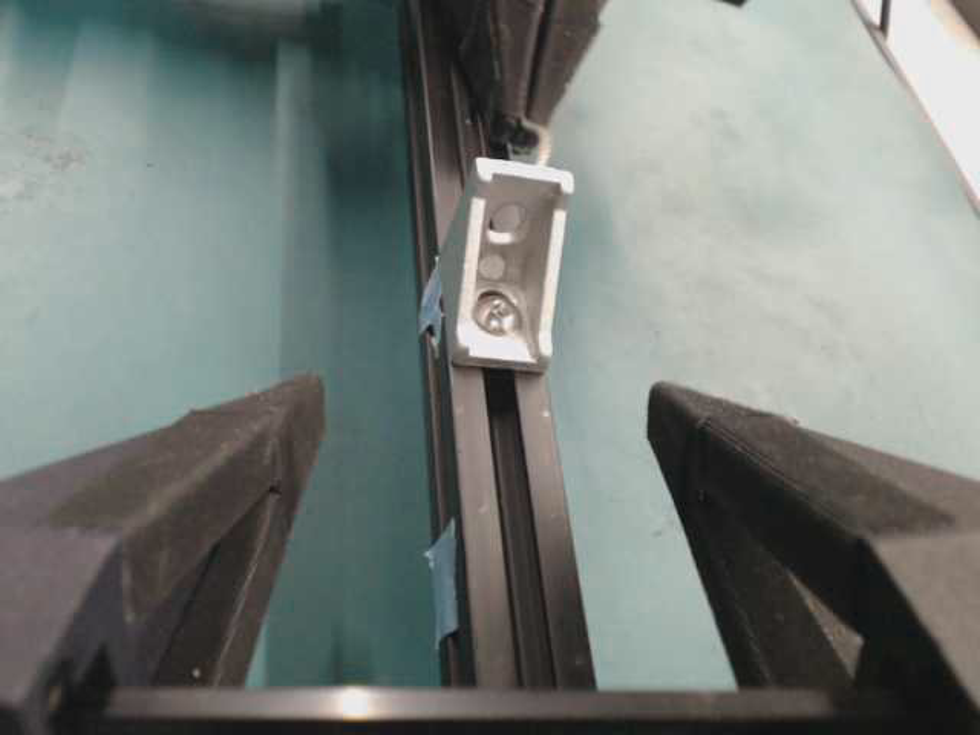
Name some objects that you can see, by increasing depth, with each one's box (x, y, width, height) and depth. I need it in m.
1. blue tape piece: [424, 519, 35, 130]; 0.169 m
2. metal screw: [475, 291, 46, 44]; 0.187 m
3. silver metal bracket: [439, 158, 135, 214]; 0.193 m
4. blue tape piece: [418, 262, 26, 86]; 0.199 m

